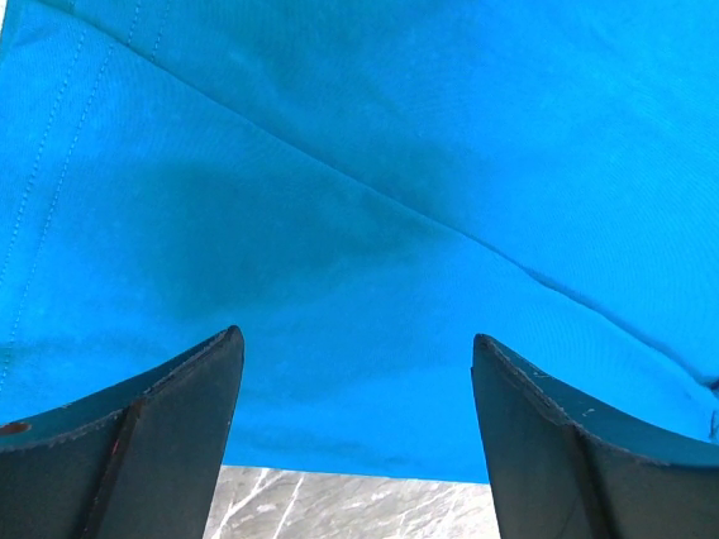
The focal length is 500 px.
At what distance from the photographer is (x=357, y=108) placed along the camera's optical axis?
0.169m

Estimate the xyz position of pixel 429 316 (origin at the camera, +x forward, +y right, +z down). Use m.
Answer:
(0.217, 0.031, 0.021)

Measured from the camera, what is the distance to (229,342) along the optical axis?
0.138 meters

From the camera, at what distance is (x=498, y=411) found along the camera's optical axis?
0.385 feet

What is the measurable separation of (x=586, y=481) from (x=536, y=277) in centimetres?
17.3

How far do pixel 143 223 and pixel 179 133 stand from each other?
0.031m

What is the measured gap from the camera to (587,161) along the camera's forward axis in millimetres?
211

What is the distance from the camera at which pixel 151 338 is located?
0.178 m

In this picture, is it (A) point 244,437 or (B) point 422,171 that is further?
(A) point 244,437

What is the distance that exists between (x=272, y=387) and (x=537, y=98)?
156 millimetres

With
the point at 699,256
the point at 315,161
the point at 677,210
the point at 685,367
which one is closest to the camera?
the point at 315,161

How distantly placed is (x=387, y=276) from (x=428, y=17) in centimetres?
9.4

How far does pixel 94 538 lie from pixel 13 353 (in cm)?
11.7

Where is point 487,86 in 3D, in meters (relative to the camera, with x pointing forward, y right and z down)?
(0.182, 0.047, -0.067)

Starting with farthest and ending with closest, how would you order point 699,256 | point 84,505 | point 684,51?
point 699,256
point 684,51
point 84,505

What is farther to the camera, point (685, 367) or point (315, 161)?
point (685, 367)

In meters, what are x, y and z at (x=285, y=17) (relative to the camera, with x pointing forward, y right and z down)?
(0.151, -0.022, -0.076)

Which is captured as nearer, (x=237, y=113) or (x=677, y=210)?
(x=237, y=113)

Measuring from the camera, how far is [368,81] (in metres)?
0.167

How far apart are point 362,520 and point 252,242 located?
0.174 meters

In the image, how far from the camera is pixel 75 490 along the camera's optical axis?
69 millimetres

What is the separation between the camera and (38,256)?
154 millimetres

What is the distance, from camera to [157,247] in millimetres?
165
